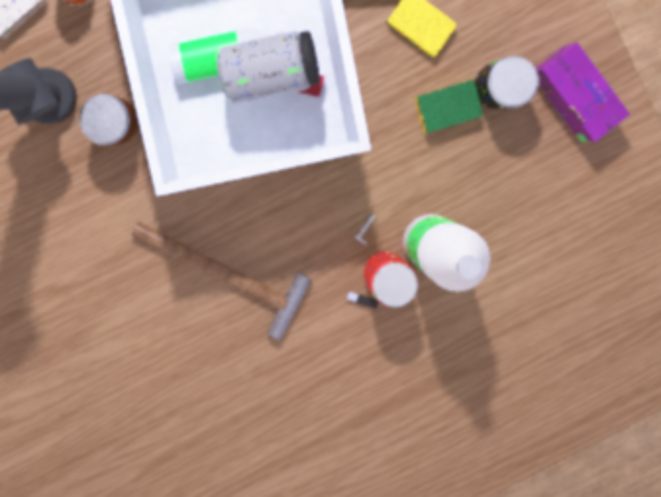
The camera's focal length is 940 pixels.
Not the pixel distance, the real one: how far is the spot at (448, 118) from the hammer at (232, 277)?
0.42 meters

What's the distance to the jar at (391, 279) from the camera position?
1.41 meters

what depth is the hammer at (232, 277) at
1.50 meters

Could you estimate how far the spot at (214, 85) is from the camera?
1.49 meters

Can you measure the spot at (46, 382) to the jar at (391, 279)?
0.60 meters

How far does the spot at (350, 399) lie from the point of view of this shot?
1.57 meters

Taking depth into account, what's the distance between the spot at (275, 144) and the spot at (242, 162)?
0.06 meters

